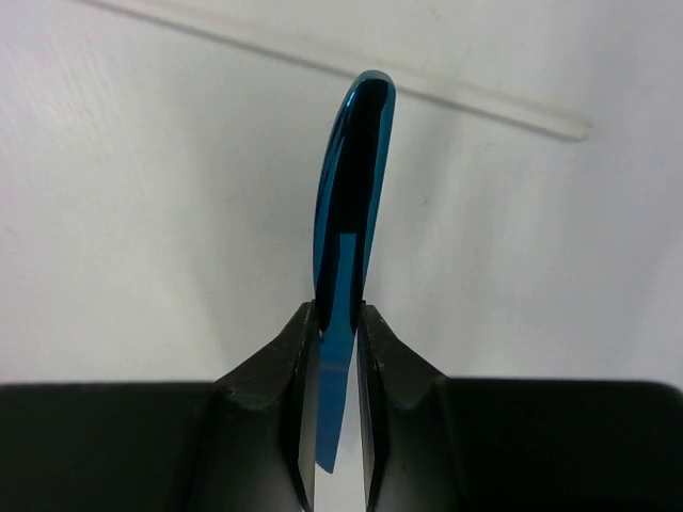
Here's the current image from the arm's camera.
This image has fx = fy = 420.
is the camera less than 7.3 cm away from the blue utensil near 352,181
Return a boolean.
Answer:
false
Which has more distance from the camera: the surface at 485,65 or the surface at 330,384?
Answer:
surface at 330,384
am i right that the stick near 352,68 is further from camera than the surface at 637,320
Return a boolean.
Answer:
false
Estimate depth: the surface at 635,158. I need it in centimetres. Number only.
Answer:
14.3
